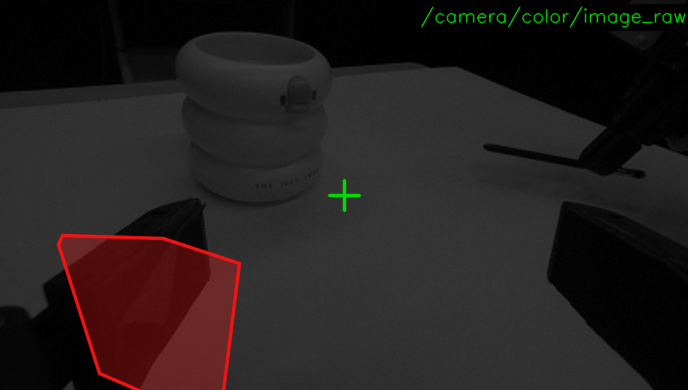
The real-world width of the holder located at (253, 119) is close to 0.098 m.
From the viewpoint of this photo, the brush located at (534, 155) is 0.336 m away.
